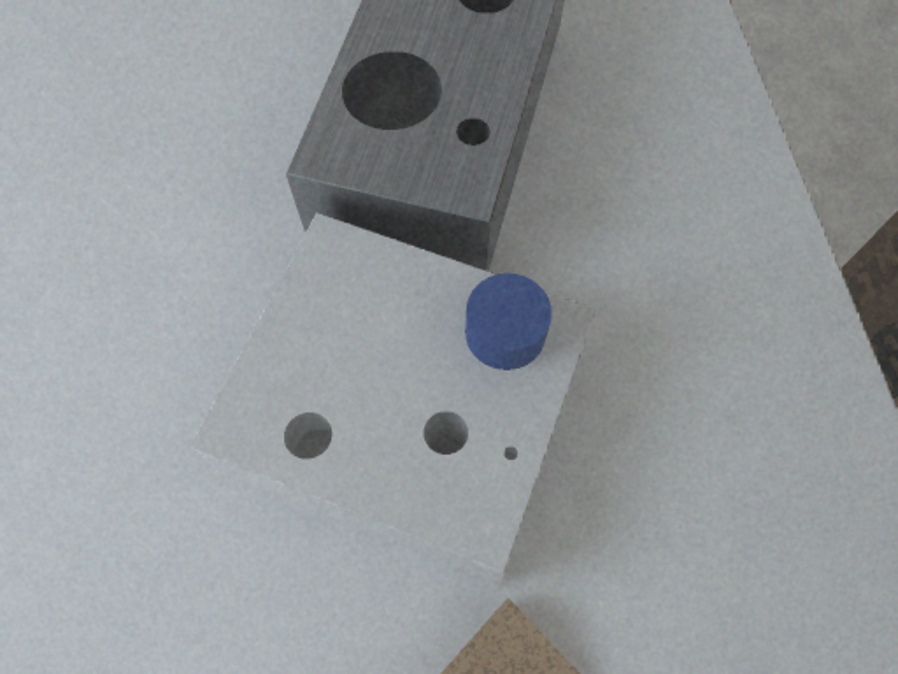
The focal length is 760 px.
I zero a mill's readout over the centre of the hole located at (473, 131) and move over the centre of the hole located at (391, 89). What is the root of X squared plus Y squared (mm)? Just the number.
35
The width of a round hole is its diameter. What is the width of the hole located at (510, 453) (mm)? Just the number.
4
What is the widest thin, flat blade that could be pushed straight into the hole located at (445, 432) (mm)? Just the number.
14
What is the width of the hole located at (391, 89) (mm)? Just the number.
37
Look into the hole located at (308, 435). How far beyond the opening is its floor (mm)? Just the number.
19
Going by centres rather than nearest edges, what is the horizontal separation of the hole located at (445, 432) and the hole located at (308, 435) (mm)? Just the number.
44
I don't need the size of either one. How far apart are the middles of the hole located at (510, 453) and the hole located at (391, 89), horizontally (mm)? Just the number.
139
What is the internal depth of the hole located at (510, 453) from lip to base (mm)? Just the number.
6
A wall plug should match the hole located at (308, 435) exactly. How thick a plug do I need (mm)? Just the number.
15
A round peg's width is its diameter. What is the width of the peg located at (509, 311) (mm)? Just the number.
27
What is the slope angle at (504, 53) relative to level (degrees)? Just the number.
0
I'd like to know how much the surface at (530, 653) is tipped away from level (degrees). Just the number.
17
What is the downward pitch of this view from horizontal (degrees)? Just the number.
66
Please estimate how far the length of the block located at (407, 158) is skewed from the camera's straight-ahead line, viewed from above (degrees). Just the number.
16
